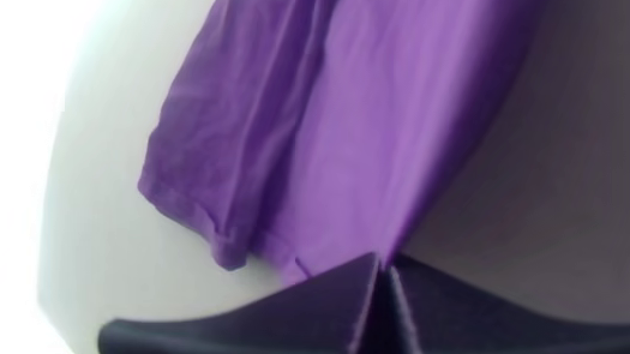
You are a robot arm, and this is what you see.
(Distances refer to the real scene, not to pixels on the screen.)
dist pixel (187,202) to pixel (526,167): 9.5 in
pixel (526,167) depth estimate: 7.9 in
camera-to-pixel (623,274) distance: 6.6 in
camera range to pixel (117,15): 16.8 in
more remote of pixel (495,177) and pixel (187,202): pixel (187,202)
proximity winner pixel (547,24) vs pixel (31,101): pixel (547,24)
